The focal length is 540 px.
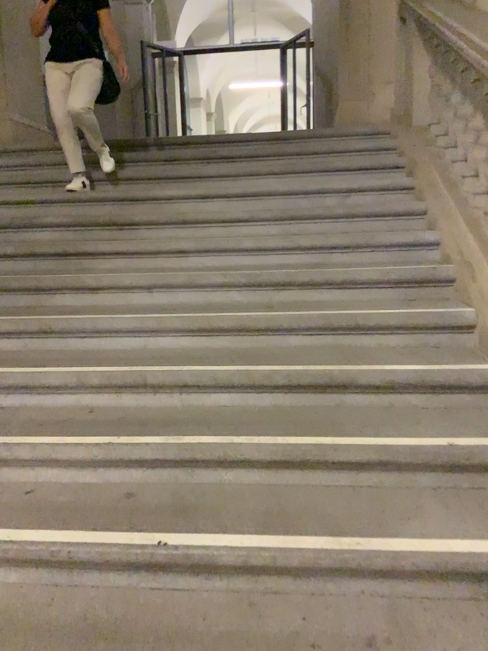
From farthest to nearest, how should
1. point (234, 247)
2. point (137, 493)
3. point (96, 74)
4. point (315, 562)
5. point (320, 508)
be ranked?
point (96, 74) > point (234, 247) > point (137, 493) > point (320, 508) > point (315, 562)

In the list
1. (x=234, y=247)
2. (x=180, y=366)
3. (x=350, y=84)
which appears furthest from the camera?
(x=350, y=84)

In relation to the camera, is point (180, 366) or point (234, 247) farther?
point (234, 247)

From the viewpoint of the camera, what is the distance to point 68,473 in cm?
181

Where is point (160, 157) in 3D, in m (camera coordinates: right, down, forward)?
(-0.63, -1.22, 4.10)

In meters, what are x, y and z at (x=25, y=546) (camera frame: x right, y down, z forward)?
(-0.62, 0.65, 1.53)

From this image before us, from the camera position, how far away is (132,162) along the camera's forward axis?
13.2 feet

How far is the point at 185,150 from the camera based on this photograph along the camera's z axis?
4.19 metres

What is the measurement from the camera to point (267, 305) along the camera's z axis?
2.44 meters

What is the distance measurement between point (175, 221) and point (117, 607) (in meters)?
2.26

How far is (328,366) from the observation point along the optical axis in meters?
2.08

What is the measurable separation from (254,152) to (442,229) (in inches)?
71.6

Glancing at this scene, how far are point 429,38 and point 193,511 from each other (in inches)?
113

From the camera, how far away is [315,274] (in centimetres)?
264

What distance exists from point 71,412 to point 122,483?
41 centimetres

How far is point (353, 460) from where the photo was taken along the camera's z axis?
1.73m

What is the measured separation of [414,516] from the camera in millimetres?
1565

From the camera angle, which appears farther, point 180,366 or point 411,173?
point 411,173

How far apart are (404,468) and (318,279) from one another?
3.64 feet

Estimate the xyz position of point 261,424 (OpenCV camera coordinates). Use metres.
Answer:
(0.07, 0.37, 1.90)

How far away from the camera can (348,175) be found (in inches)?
145

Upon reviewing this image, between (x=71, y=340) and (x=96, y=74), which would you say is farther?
(x=96, y=74)

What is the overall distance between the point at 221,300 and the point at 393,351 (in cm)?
82
